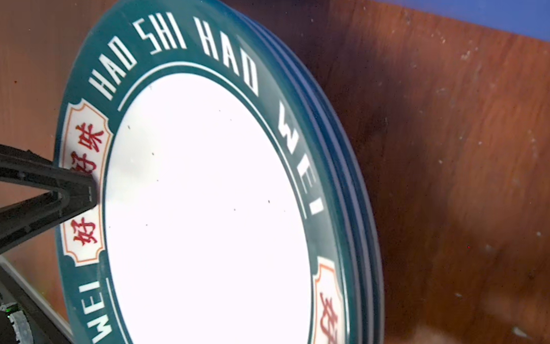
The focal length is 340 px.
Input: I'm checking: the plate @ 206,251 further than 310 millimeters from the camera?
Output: no
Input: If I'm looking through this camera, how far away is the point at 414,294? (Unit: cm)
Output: 11.1 centimeters
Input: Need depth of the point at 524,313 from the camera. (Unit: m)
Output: 0.088 meters
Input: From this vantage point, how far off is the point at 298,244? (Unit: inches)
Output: 4.8 inches
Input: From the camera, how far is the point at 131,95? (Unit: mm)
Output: 177 millimeters
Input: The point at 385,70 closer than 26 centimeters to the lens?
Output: yes
